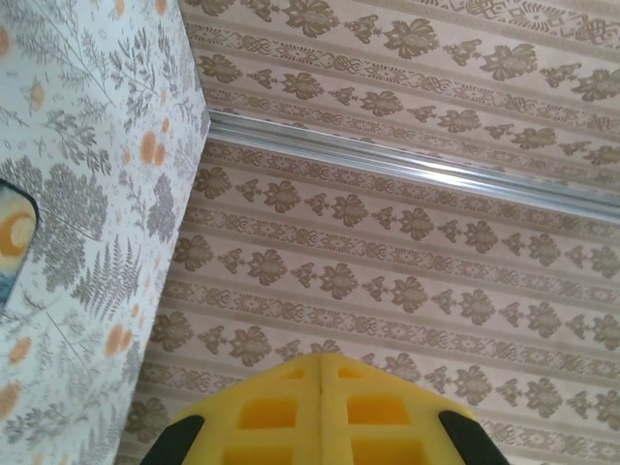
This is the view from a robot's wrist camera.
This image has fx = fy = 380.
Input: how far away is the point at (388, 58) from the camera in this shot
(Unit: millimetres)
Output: Around 527 millimetres
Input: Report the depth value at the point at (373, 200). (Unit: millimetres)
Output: Around 753 millimetres
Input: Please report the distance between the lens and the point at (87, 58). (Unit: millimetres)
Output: Around 300 millimetres
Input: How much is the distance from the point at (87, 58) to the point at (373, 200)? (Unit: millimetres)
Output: Around 549 millimetres
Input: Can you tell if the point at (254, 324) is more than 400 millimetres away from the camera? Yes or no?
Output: Yes
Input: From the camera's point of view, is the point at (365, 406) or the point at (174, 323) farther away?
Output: The point at (174, 323)
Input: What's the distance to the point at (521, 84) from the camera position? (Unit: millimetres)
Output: Around 527 millimetres
